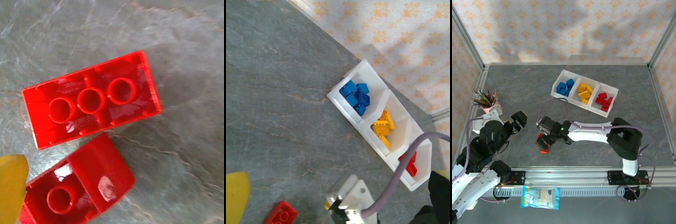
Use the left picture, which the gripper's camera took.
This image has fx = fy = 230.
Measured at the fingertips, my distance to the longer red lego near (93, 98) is four centimetres.
